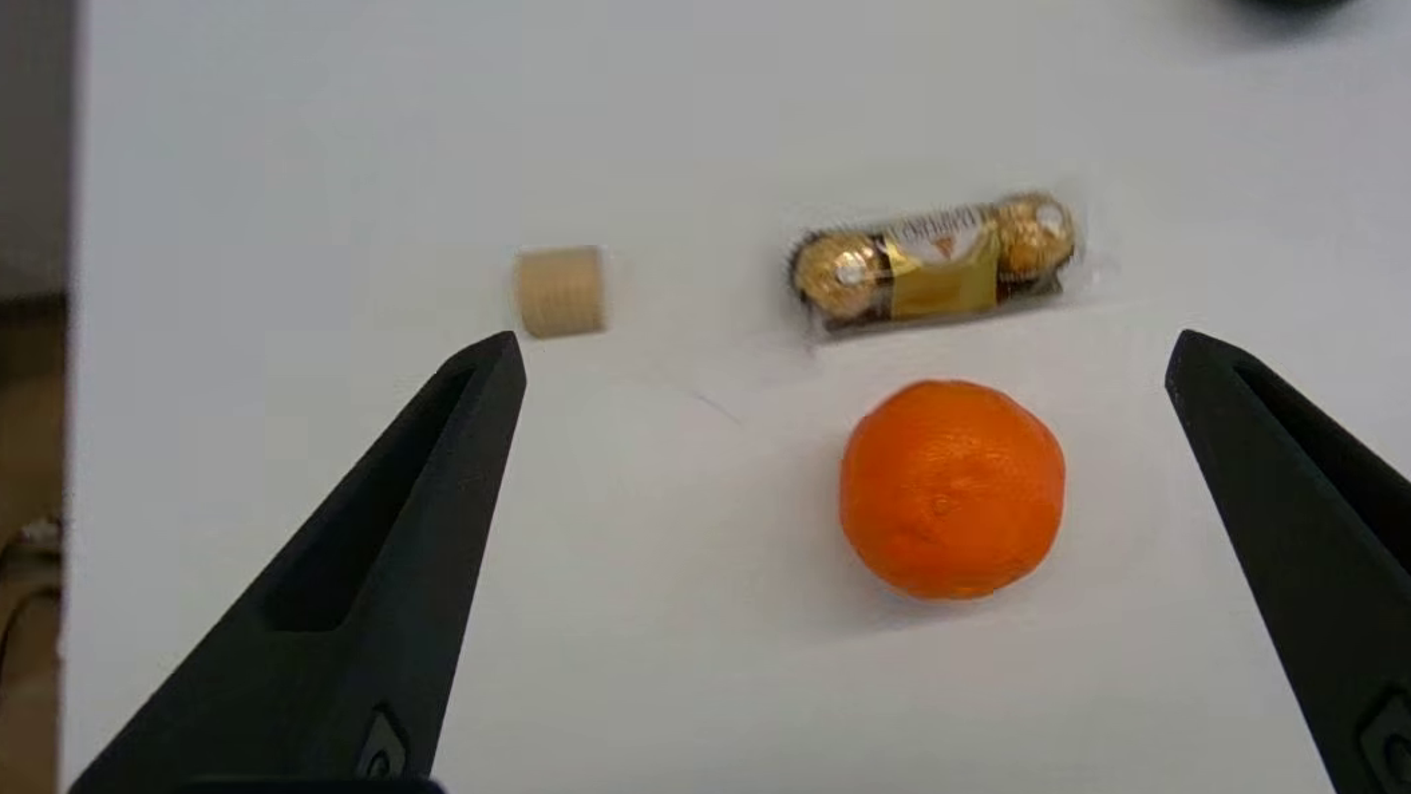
(1) Compute the depth of the orange in camera coordinates.
Solution: I'd say 0.259 m.
(2) The orange — how wide is it in reality?
Solution: 0.071 m or so.
